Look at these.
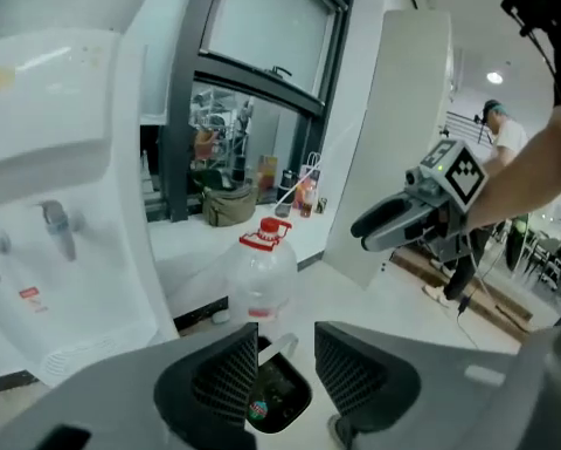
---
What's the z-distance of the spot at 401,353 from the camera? Roughly 56 mm.
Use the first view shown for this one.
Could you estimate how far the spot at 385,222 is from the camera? Roughly 218 mm.
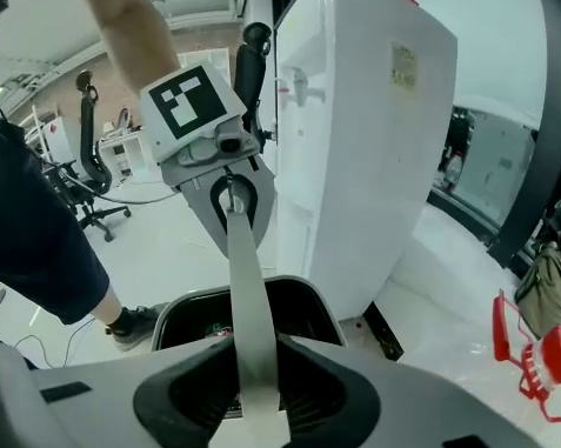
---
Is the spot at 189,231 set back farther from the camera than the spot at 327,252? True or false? True.
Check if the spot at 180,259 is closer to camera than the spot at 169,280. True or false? False.
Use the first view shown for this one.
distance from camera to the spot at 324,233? Roughly 1249 mm.
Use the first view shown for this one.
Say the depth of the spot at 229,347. Roughly 75 mm.
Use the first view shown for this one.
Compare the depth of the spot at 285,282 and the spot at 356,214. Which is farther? The spot at 356,214.
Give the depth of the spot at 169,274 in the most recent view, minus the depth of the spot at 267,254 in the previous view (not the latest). 199 mm.
